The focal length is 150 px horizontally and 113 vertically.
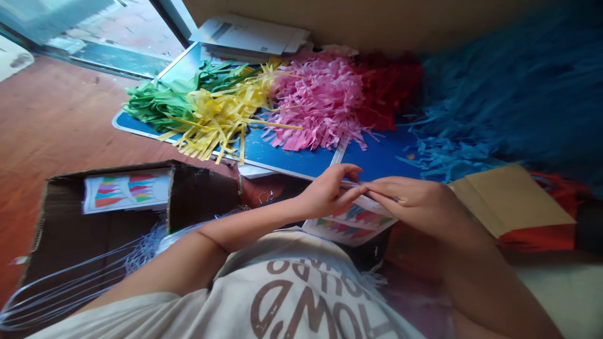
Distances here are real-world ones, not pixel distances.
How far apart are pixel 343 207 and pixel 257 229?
15.1 cm

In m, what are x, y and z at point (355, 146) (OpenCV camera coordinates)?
(0.132, -0.080, 0.392)

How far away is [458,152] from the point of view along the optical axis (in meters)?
0.38

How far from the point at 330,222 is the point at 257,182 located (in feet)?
2.15

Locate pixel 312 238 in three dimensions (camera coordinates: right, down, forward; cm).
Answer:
(1.6, 22.2, 35.8)

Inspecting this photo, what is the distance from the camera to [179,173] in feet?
1.47

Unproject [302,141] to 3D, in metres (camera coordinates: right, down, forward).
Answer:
(-0.008, -0.093, 0.381)

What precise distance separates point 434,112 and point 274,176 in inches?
30.28

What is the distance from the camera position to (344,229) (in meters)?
0.31

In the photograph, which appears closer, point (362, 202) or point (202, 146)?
point (362, 202)

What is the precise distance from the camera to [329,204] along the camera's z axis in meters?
0.21

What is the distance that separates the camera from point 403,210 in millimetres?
186

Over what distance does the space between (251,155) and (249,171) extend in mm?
493

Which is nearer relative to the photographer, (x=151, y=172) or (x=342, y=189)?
(x=342, y=189)

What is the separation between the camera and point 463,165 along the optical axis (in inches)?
14.45

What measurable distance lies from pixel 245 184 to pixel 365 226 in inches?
29.54

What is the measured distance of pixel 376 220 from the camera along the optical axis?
261mm

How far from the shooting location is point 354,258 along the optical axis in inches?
14.28

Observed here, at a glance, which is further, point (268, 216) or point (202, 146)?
point (202, 146)

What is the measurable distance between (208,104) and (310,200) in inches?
15.06

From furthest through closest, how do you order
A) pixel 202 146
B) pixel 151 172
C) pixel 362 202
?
pixel 151 172
pixel 202 146
pixel 362 202

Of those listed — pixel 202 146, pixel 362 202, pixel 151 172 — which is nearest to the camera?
pixel 362 202

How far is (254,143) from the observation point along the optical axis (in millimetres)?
381
